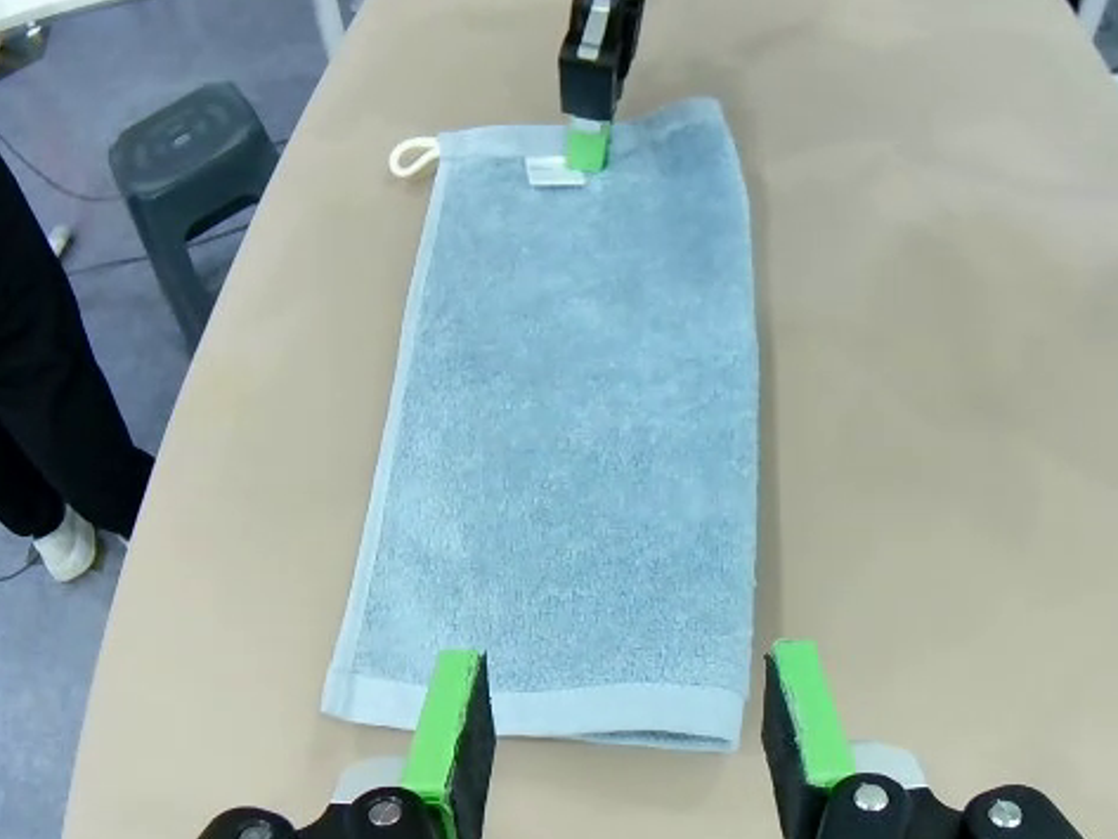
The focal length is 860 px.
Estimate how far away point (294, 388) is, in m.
0.408
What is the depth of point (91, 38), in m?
2.315
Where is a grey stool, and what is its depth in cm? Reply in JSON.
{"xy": [195, 161], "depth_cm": 121.6}
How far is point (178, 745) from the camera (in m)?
0.317
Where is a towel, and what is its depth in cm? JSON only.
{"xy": [563, 511], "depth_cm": 36.9}
